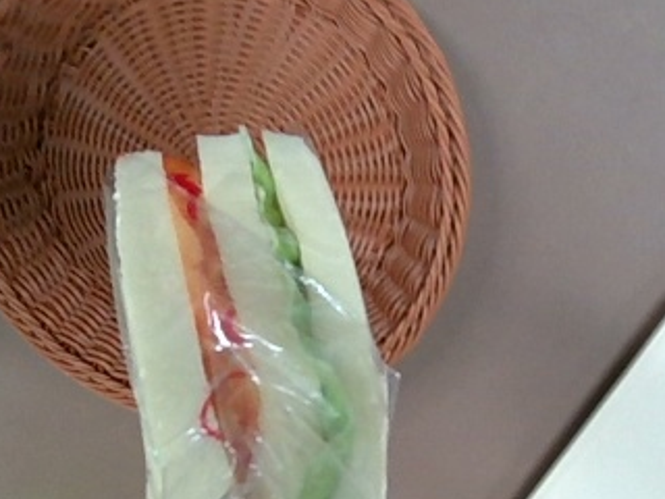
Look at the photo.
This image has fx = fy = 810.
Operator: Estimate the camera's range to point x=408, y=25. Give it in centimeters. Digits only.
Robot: 41.8
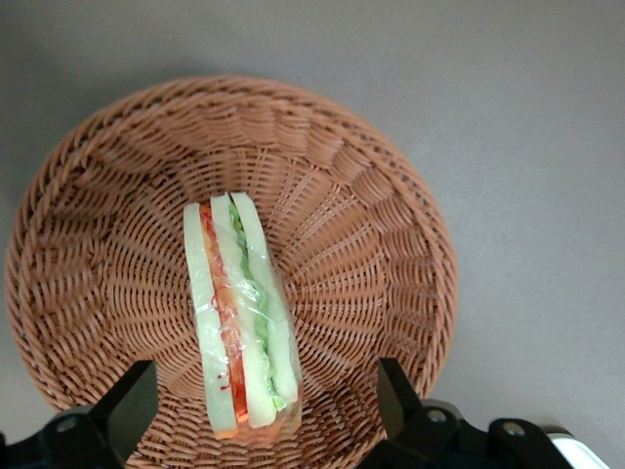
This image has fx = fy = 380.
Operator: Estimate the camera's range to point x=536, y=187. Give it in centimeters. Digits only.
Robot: 28.6
